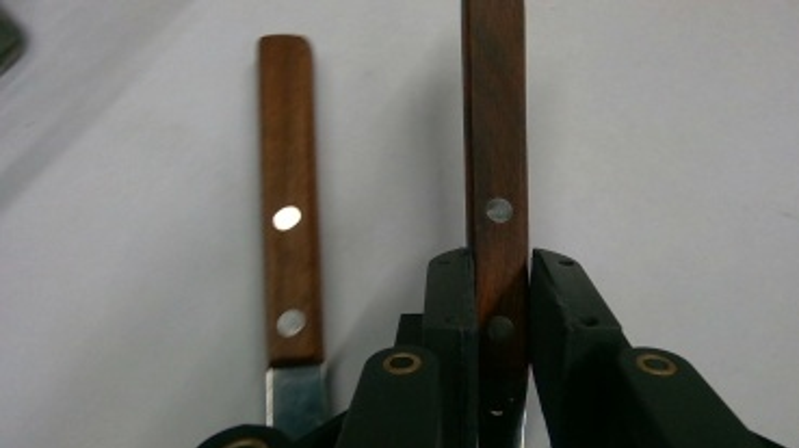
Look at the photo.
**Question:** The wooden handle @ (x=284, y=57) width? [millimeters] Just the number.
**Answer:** 13

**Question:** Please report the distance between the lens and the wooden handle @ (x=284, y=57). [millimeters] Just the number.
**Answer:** 138

